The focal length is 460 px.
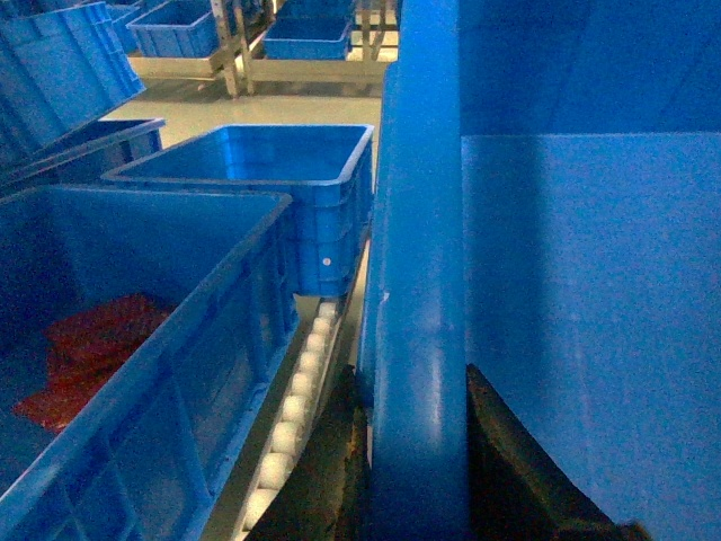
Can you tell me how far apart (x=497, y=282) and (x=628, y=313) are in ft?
0.228

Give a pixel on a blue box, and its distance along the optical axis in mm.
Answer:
(170,361), 277 mm

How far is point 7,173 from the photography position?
23.99 inches

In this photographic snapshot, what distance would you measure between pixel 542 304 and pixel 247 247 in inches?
9.52

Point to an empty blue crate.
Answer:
[287, 186]

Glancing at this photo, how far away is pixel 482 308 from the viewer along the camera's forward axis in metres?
0.248

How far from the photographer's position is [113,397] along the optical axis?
0.225 meters

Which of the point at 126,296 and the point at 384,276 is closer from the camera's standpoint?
the point at 384,276

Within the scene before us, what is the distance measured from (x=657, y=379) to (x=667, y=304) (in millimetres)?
42

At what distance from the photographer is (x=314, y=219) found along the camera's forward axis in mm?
557

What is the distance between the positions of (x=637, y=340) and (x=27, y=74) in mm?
849

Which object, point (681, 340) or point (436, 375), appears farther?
point (681, 340)

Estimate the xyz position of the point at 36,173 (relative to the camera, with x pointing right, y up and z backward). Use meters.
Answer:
(-0.478, 0.154, -0.647)

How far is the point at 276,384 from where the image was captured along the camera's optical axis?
0.493m

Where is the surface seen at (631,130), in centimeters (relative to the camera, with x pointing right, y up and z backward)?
(16.3, 9.5, -28.4)

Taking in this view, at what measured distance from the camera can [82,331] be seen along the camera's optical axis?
50.1cm

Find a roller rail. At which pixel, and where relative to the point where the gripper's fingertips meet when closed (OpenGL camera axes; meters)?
(294, 401), offset (-0.086, -0.099, -0.357)

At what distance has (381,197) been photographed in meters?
0.096

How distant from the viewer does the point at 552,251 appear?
10.18 inches

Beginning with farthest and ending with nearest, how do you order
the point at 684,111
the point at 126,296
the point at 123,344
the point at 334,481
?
the point at 126,296 → the point at 123,344 → the point at 684,111 → the point at 334,481
